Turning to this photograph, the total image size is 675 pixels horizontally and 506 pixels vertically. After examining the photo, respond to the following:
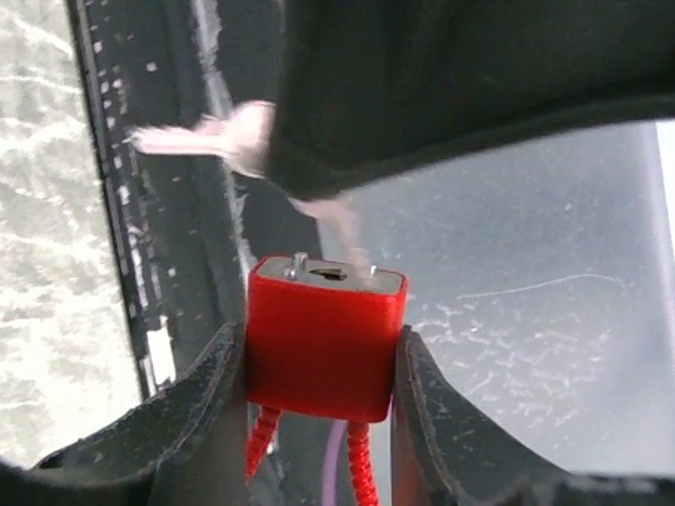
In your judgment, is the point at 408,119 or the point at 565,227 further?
the point at 565,227

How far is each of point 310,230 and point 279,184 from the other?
286 mm

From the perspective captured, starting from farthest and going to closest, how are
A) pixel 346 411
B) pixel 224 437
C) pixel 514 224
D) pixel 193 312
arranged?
pixel 514 224 > pixel 193 312 > pixel 346 411 > pixel 224 437

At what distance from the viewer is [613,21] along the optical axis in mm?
81

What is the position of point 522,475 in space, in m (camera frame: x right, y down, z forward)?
(0.021, 0.025, 0.071)

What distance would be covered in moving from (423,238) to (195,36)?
202mm

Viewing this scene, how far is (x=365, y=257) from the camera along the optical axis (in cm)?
43.5

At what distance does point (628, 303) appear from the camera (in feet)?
1.87

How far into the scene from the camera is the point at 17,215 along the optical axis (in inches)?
13.27

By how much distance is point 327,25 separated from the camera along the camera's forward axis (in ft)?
0.34

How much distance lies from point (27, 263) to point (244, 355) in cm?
26.1

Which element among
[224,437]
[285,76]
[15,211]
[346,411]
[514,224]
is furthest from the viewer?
[514,224]

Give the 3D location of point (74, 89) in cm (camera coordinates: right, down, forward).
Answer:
(-14.2, -8.9, 35.4)

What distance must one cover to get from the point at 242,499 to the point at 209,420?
2.0cm

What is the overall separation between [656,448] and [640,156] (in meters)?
0.27

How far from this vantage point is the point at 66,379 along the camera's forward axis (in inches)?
13.54

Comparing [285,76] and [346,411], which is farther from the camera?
[346,411]

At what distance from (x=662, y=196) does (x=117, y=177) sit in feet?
1.64

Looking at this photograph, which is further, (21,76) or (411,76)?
(21,76)

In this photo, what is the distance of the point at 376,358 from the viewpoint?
0.431ft

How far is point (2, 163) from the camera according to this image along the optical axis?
0.34 meters

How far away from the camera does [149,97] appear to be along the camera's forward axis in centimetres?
37.3

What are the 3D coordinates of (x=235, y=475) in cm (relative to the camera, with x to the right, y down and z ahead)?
(-1.5, 3.3, 9.6)
